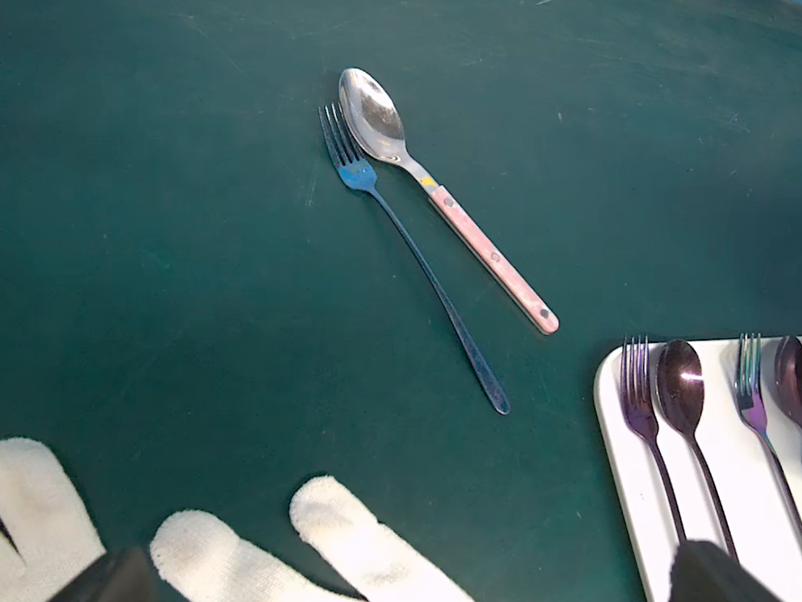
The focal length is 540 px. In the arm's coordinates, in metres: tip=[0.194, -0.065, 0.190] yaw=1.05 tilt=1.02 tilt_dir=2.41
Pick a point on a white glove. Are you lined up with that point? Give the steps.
White glove: at (2, 543)
Spot straight below the gripper: (287, 558)
Error right in the picture ≈ -0.112 m
Error up in the picture ≈ 0.005 m
Picture right, in the arm's axes = (cos(yaw), sin(yaw)) = (cos(1.05), sin(1.05)) = (0.498, 0.867)
Picture up, in the arm's axes = (-sin(yaw), cos(yaw)) = (-0.867, 0.498)
Move = error right × picture right + error up × picture up = -0.112 × (0.498, 0.867) + 0.005 × (-0.867, 0.498) = (-0.060, -0.095) m
New position = tip + move = (0.194, -0.065) + (-0.060, -0.095) = (0.134, -0.160) m
Length of the move = √((-0.060)² + (-0.095)²) = 0.112 m
Lined up (within 0.02 m)? 0.112 ≥ 0.02, so no
